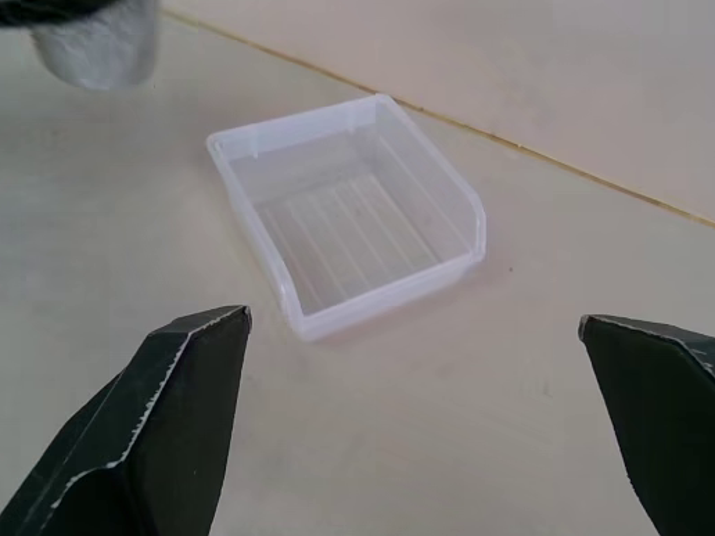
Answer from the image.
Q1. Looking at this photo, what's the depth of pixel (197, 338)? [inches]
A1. 3.0

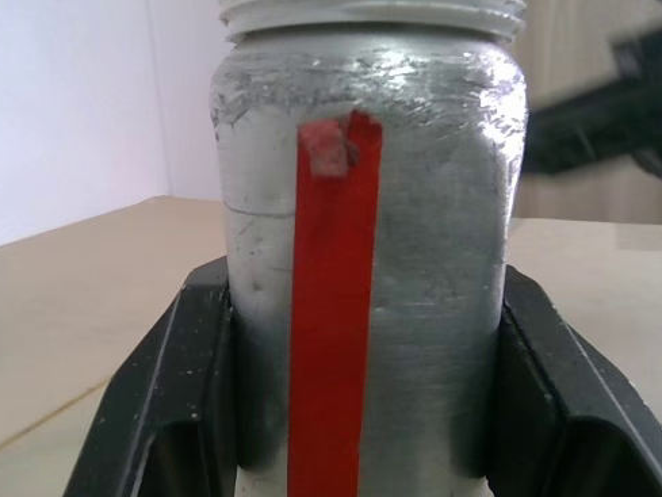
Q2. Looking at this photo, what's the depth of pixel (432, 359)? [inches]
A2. 2.7

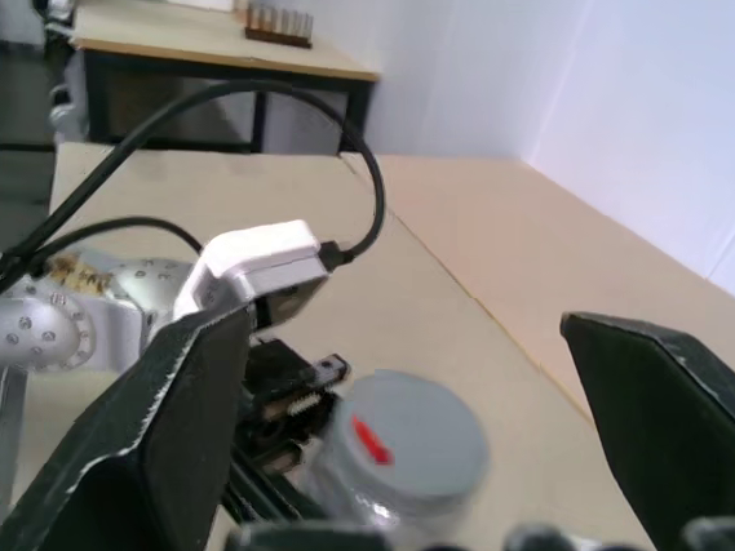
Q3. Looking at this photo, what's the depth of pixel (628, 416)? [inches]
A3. 3.2

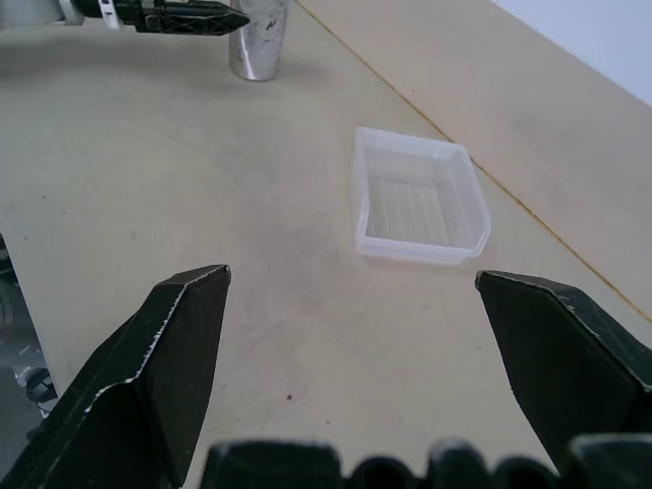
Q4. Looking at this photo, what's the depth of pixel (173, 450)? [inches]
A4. 2.6

